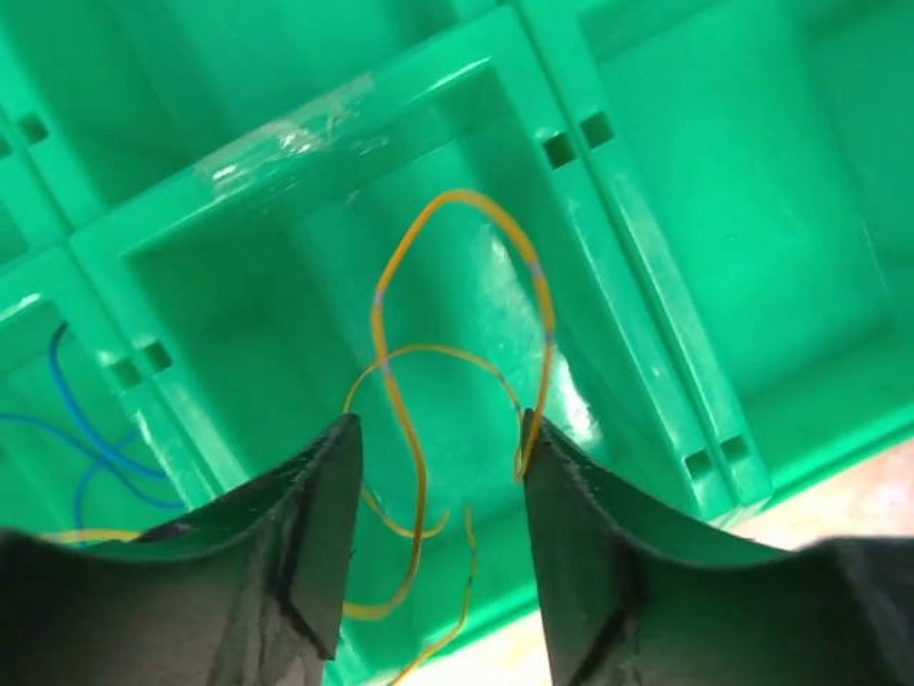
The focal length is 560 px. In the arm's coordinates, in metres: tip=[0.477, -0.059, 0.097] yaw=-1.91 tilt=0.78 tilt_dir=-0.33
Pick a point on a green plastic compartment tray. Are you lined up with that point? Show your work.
Green plastic compartment tray: pixel (243, 267)
Going straight down, the gripper lands at: (447, 381)
Error right in the picture ≈ -0.076 m
Error up in the picture ≈ 0.044 m
Picture right, in the arm's axes = (cos(yaw), sin(yaw)) = (cos(-1.91), sin(-1.91)) = (-0.333, -0.943)
Picture up, in the arm's axes = (-sin(yaw), cos(yaw)) = (0.943, -0.333)
Move = error right * picture right + error up * picture up = -0.076 * (-0.333, -0.943) + 0.044 * (0.943, -0.333) = (0.067, 0.057) m
Goal = tip + move = (0.477, -0.059) + (0.067, 0.057) = (0.544, -0.002) m
Length of the move = sqrt(0.067^2 + 0.057^2) = 0.088 m
Lined up (within 0.02 m)? 0.088 >= 0.02, so no
